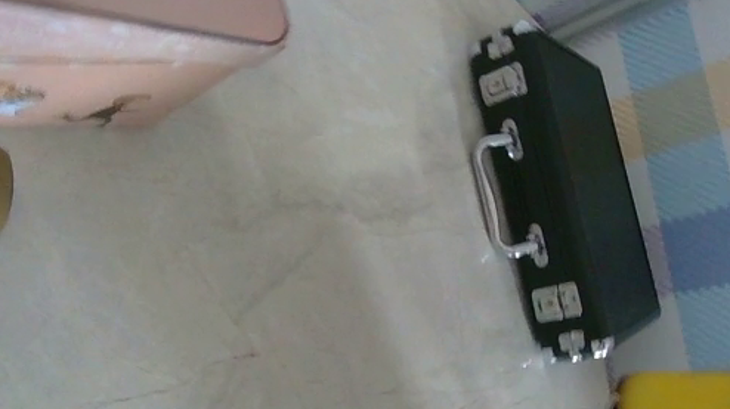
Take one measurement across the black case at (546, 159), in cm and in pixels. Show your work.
True size ≈ 29.0 cm
Edges: (513, 26), (596, 356)
Size in pixels = √((596 − 513)² + (356 − 26)²) = 340 px
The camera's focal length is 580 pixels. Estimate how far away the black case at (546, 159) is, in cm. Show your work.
Depth = focal length × true size ÷ size in pixels = 580 × 29.0 ÷ 340 = 49.5 cm
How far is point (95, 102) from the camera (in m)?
0.204
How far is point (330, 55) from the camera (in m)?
0.369
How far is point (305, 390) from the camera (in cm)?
29.0
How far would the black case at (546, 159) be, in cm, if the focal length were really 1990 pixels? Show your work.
Depth = focal length × true size ÷ size in pixels = 1990 × 29.0 ÷ 340 = 169.7 cm
